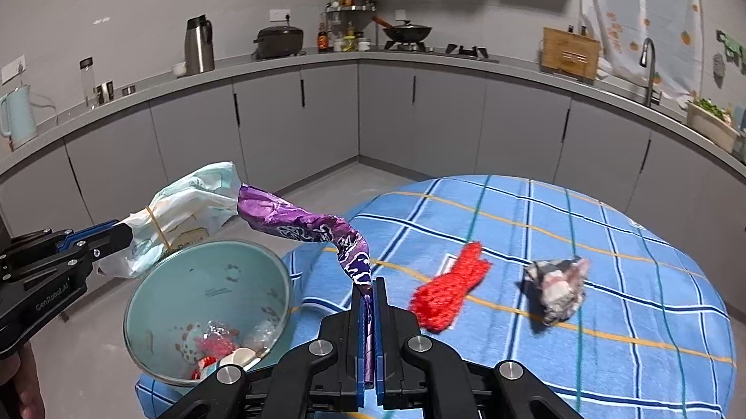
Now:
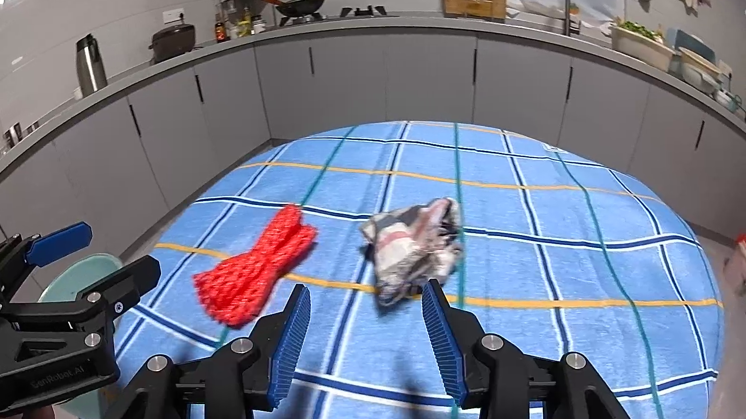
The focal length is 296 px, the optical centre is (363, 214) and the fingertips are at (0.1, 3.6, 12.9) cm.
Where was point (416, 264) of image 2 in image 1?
[570, 300]
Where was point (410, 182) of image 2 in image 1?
[541, 236]
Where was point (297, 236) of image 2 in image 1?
[481, 267]
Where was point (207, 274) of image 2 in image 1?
[425, 288]
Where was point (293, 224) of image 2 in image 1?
[478, 257]
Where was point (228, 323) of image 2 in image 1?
[434, 327]
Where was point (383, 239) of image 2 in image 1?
[548, 280]
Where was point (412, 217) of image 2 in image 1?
[565, 268]
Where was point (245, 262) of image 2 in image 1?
[452, 282]
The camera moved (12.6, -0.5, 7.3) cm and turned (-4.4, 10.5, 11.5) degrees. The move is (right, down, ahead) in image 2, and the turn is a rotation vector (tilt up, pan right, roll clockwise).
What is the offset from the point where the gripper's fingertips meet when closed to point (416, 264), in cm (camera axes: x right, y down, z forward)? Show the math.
In image 1: (570, 300)
Lens distortion: too large to triangulate
Depth by eye: about 18.1 cm
Right of the camera: about 3.4 cm
Down from the camera: about 3.1 cm
Offset = (right, down, depth) - fingertips = (3.4, 3.1, 18.1) - (0.1, 3.6, 12.9) = (3.3, -0.5, 5.2) cm
Is that point where the fingertips would close? no
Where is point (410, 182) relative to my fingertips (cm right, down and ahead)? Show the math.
In image 1: (541, 236)
Lens distortion: too large to triangulate
Depth by eye: about 32.4 cm
Right of the camera = (x - centre x) * depth / focal length = (410 - 363) * 32.4 / 296 = 5.1 cm
Down from the camera = (y - centre y) * depth / focal length = (182 - 214) * 32.4 / 296 = -3.5 cm
Offset = (right, down, depth) - fingertips = (5.1, -3.5, 32.4) - (0.1, 3.6, 12.9) = (5.0, -7.1, 19.5) cm
Is that point where the fingertips would close? no
